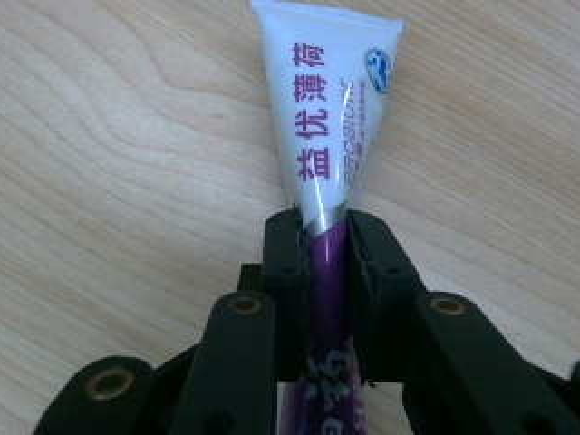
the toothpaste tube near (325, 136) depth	4 inches
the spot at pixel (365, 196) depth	5 inches
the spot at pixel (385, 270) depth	3 inches
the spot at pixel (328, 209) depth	4 inches
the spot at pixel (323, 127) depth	4 inches
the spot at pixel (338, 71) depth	4 inches
